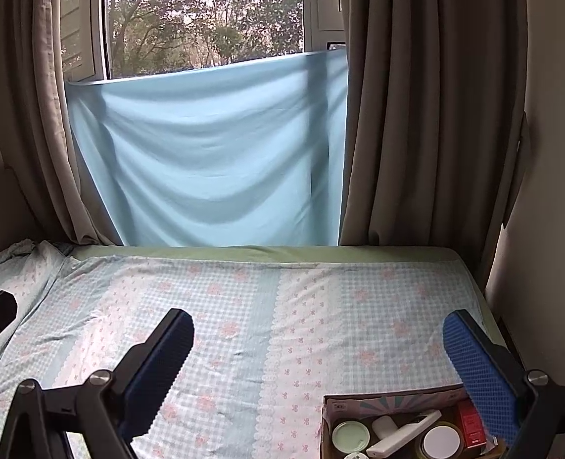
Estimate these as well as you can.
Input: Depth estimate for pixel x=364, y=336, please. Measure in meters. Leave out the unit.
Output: 0.693
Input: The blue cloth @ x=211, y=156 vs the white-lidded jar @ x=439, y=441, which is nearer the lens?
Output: white-lidded jar
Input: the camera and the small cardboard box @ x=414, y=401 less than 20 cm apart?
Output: No
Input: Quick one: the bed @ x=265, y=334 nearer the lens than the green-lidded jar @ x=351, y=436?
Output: No
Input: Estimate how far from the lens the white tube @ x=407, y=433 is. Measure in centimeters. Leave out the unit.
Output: 40.8
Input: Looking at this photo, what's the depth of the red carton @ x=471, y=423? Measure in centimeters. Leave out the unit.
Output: 40.5
